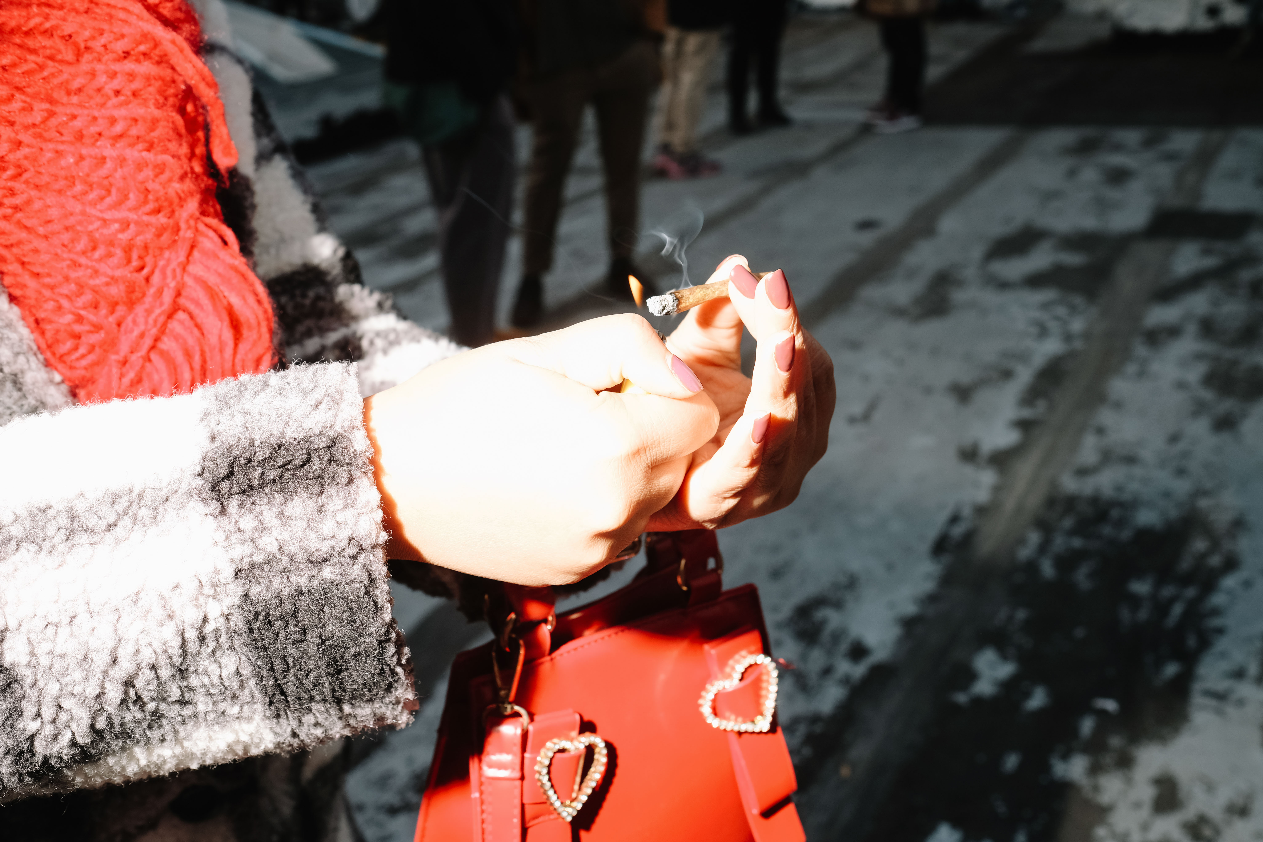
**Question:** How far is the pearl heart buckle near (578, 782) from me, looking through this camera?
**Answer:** 39.3 cm.

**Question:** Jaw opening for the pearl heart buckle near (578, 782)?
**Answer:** 3.2 cm.

